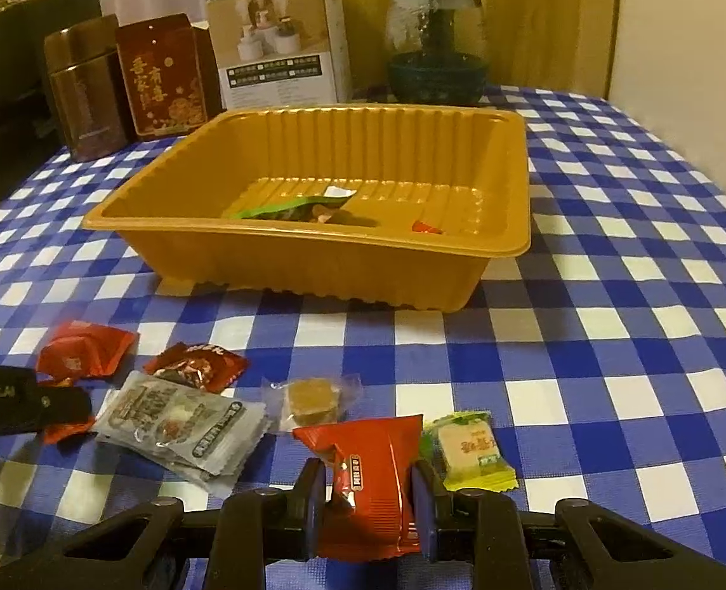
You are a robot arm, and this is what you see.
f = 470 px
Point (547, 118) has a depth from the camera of 548 mm.
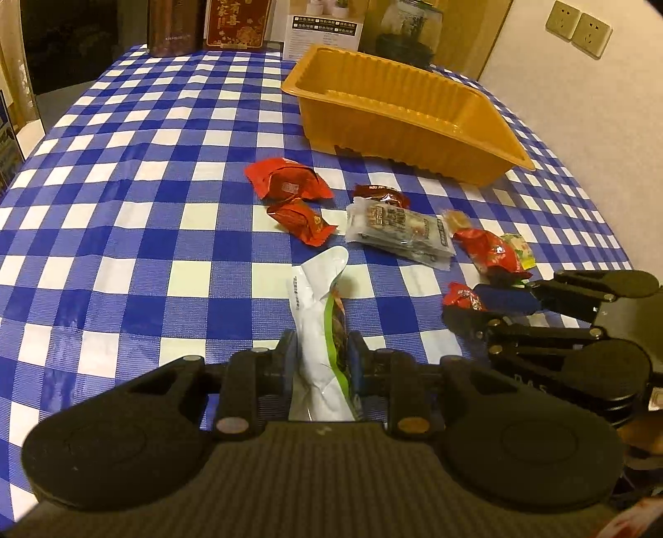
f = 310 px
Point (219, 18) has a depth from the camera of 402 mm.
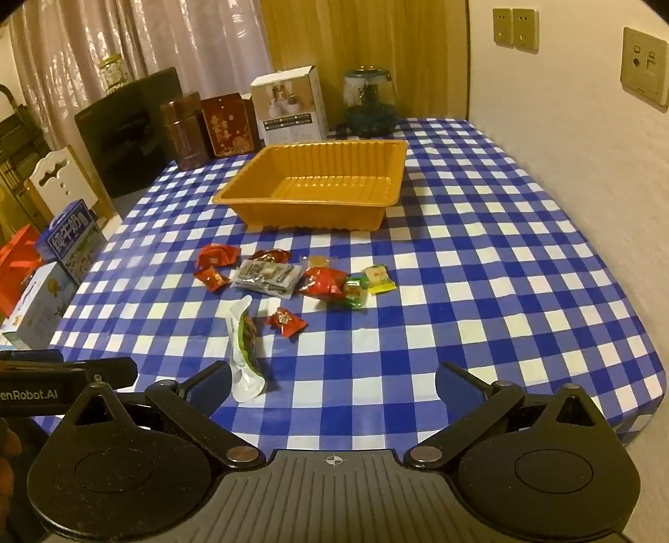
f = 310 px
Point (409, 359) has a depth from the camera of 291 mm.
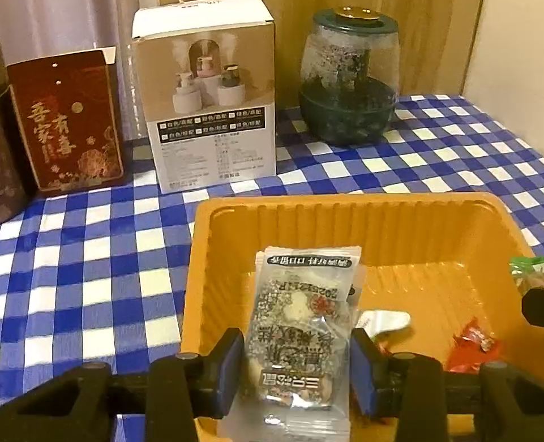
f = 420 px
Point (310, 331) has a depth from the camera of 145 mm.
